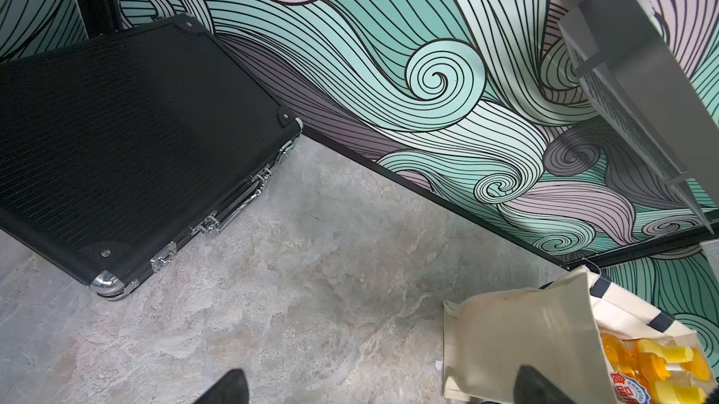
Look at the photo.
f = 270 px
Find: distance between gripper tips and the black hard case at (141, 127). Answer in centimetres. Number only. Answer: 35.2
